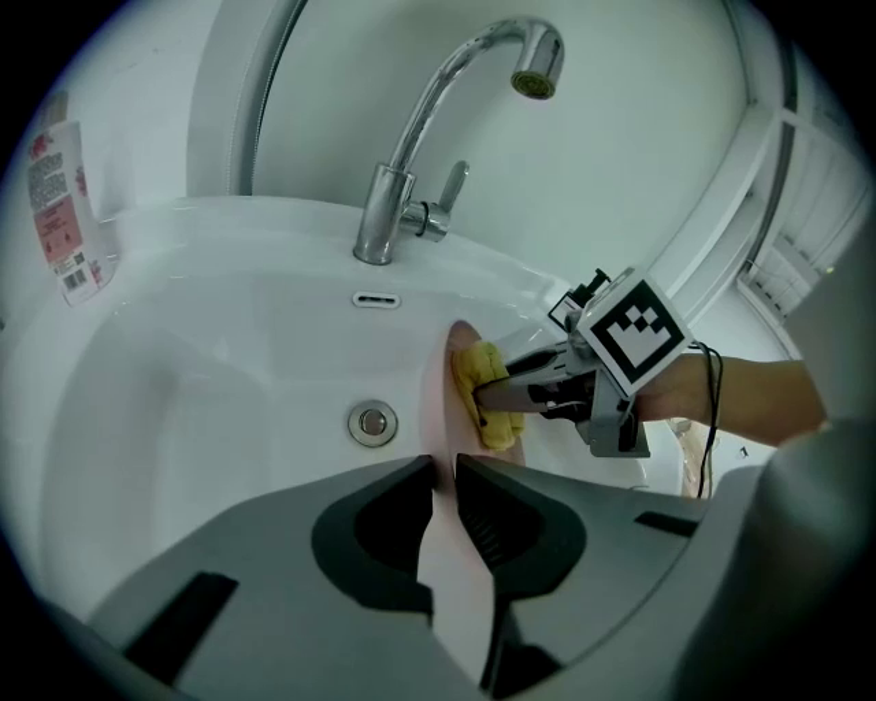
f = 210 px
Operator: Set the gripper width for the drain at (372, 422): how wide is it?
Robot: Around 6.1cm across.
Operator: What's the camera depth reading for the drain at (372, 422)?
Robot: 25.1cm, roughly.
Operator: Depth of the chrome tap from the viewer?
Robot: The chrome tap sits about 18.7cm away.
